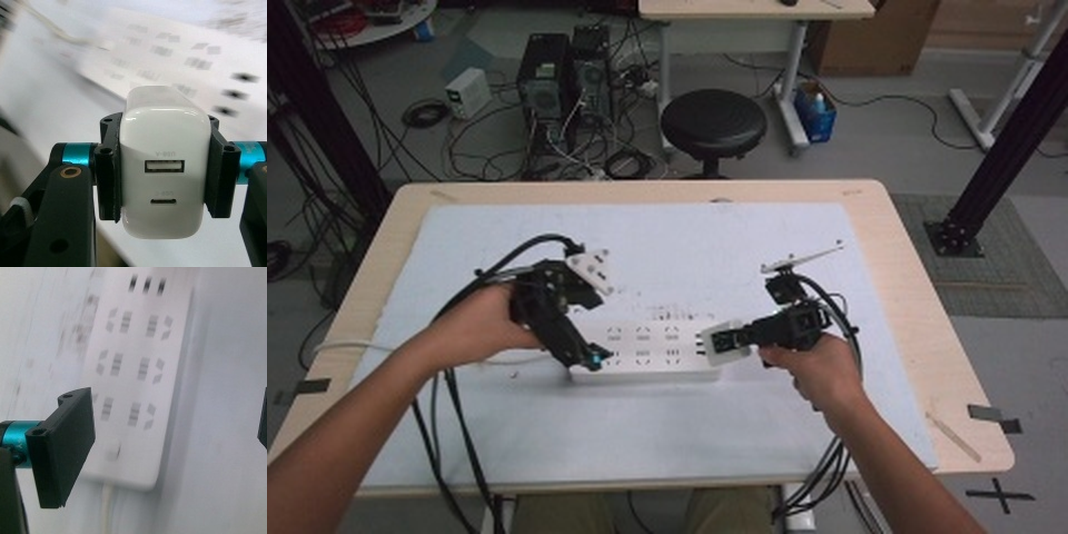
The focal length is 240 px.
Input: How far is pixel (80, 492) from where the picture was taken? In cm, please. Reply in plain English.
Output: 24.1 cm.
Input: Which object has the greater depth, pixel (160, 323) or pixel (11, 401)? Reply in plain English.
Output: Farther: pixel (11, 401)
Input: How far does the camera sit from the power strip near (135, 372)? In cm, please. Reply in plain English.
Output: I'd estimate 22.1 cm.
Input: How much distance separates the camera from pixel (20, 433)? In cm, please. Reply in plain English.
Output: About 8.3 cm from the camera.
